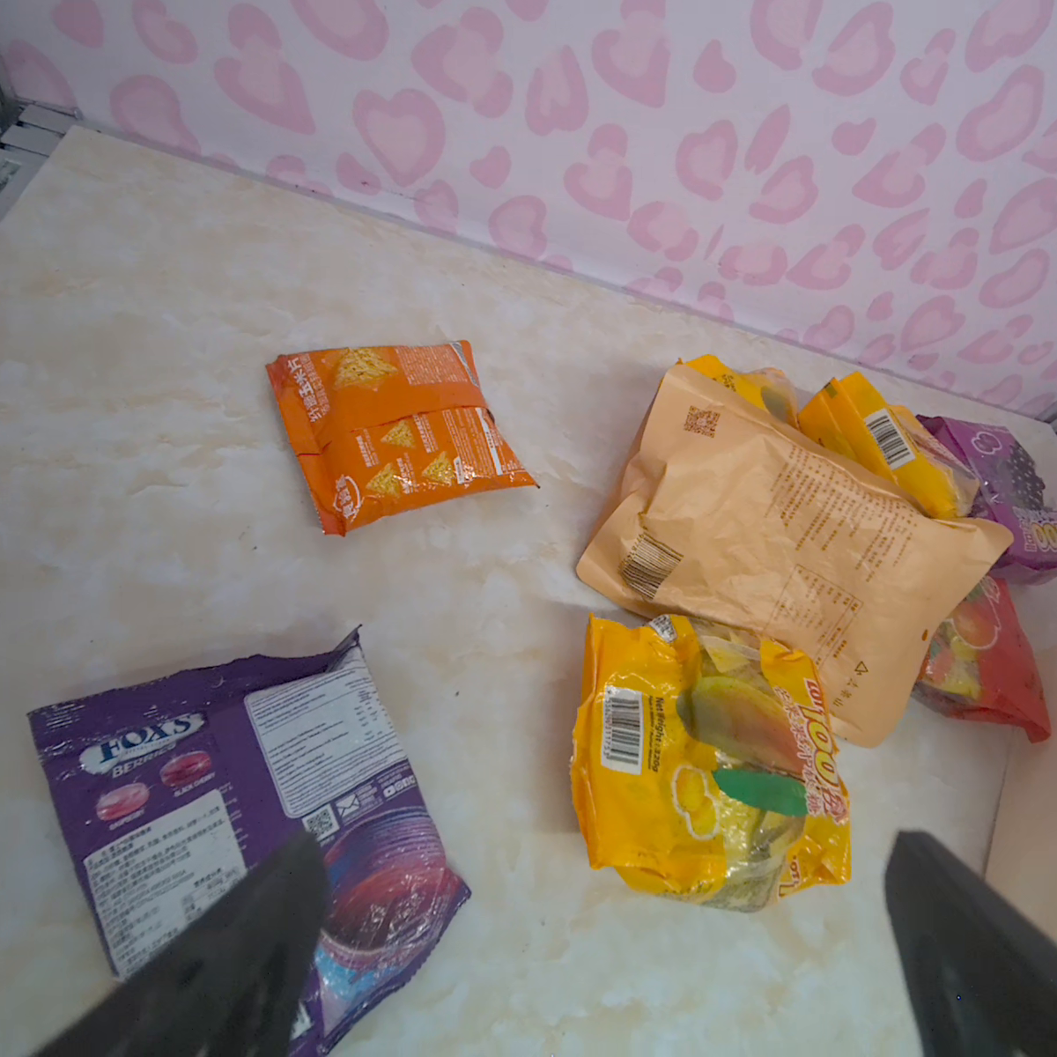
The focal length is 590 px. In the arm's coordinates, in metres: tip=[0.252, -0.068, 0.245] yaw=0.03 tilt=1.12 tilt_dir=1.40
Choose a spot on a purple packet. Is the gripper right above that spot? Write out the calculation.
Purple packet: at (206, 761)
Where the gripper would land: (414, 941)
Error right in the picture ≈ -0.099 m
Error up in the picture ≈ 0.061 m
Picture right, in the arm's axes = (cos(yaw), sin(yaw)) = (cos(0.03), sin(0.03)) = (1.000, 0.030)
Picture up, in the arm's axes = (-sin(yaw), cos(yaw)) = (-0.030, 1.000)
Move = error right * picture right + error up * picture up = -0.099 * (1.000, 0.030) + 0.061 * (-0.030, 1.000) = (-0.101, 0.058) m
Target = tip + move = (0.252, -0.068) + (-0.101, 0.058) = (0.151, -0.010) m
Distance to move = sqrt((-0.101)^2 + 0.058^2) = 0.116 m
Lined up (within 0.02 m)? 0.116 >= 0.02, so no
